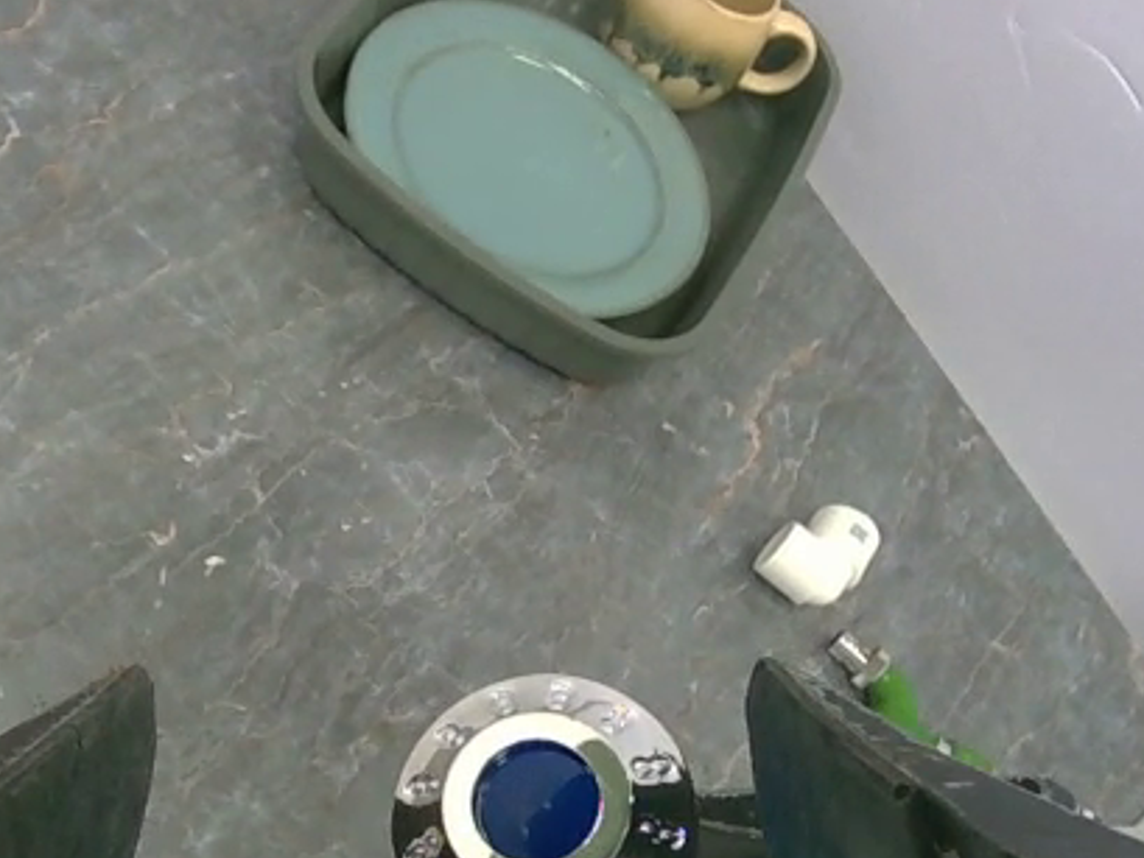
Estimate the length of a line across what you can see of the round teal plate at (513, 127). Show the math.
Actual size ≈ 21.8 cm
Edge pixels: (375, 31), (699, 256)
Apparent size = √((699 - 375)² + (256 - 31)²) = 394 px
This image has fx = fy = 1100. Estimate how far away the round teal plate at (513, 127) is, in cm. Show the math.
Distance = focal length × actual size / apparent size = 1100 × 21.8 / 394 = 60.9 cm
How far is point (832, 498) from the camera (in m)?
0.63
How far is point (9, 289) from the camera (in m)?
0.49
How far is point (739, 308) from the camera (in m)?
0.67
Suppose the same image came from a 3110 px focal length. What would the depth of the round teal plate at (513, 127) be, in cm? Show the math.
Distance = focal length × actual size / apparent size = 3110 × 21.8 / 394 = 172.1 cm
